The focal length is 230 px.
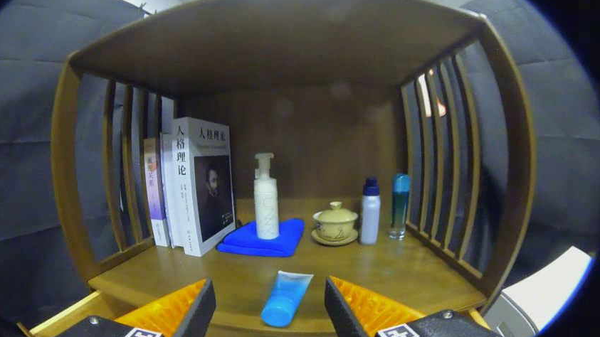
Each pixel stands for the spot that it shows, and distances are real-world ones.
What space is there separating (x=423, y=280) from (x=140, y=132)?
566 mm

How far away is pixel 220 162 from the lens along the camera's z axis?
46.1 centimetres

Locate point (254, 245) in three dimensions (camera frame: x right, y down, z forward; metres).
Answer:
(-0.078, 0.157, 0.386)

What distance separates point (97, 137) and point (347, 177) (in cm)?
96.9

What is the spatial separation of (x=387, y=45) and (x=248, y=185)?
0.444 meters

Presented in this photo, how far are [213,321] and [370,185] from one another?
0.353 metres

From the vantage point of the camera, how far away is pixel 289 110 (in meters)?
0.532

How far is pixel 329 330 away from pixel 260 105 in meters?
0.519

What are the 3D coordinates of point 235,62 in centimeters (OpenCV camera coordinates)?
(-10.2, -21.1, 35.2)

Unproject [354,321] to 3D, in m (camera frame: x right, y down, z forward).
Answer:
(0.029, 0.080, 0.084)

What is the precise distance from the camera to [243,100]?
0.533 meters

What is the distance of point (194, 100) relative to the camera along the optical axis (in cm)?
53.3

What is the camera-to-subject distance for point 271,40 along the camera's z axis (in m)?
0.284

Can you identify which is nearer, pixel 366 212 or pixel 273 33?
pixel 273 33

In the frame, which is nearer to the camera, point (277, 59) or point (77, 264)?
point (77, 264)

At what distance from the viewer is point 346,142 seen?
0.529 meters

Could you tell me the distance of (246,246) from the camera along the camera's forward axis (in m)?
0.388

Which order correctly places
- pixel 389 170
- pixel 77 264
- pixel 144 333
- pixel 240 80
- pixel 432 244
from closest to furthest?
pixel 144 333 → pixel 77 264 → pixel 432 244 → pixel 240 80 → pixel 389 170

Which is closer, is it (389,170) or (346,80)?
(346,80)

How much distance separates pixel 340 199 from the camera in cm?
53.5

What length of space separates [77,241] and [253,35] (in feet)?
1.358

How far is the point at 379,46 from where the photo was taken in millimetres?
297

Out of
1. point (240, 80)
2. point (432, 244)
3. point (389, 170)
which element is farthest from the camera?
point (389, 170)
